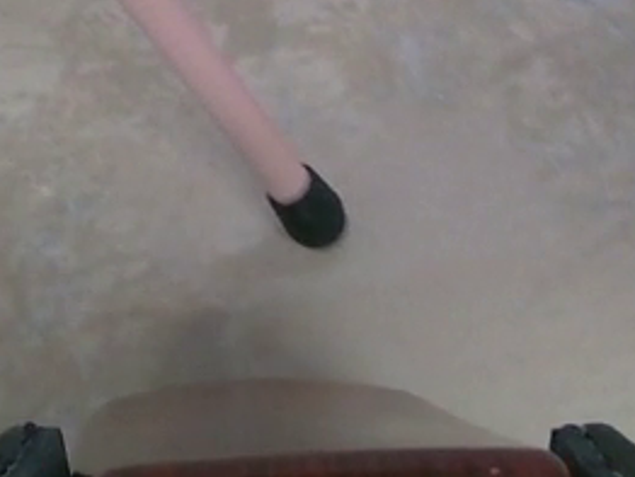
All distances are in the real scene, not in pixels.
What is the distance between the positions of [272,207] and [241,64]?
0.07 m

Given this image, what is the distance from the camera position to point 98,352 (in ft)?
0.95

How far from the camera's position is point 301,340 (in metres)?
0.29

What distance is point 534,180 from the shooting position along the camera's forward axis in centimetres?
32.4

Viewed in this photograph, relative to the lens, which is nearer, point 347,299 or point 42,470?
point 42,470

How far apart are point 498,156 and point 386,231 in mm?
50

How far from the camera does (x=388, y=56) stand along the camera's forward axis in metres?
0.34

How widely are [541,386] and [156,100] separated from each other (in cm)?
15.9

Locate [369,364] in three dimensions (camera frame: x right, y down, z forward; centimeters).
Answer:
(1.6, 3.8, 29.2)

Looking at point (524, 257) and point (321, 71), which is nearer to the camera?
point (524, 257)

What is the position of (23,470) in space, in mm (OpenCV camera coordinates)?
(-25, 20, 83)

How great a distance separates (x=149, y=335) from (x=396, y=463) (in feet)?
0.72

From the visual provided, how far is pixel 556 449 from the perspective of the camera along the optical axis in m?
0.09

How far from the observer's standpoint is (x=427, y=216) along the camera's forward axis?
31.5cm

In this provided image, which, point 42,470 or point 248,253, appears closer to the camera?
point 42,470

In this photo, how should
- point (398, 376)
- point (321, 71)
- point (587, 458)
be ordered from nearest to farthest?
point (587, 458), point (398, 376), point (321, 71)

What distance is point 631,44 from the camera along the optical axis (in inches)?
13.89

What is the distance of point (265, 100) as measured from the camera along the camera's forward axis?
0.33 m

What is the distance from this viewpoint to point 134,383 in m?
0.28

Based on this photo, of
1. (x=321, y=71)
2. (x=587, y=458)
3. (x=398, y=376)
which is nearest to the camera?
(x=587, y=458)

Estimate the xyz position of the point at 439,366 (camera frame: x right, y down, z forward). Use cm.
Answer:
(3.7, 3.8, 29.3)

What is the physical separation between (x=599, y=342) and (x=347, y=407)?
8.3 cm
